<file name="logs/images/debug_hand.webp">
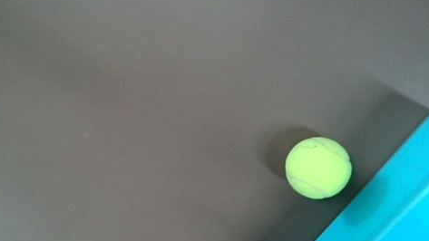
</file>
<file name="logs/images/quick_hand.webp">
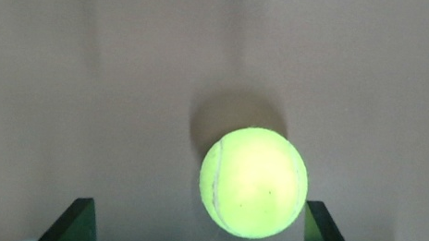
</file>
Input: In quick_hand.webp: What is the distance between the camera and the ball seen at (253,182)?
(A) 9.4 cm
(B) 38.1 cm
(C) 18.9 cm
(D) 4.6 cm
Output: C
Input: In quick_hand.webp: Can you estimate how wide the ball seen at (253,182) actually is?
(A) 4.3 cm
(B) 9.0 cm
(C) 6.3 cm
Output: C
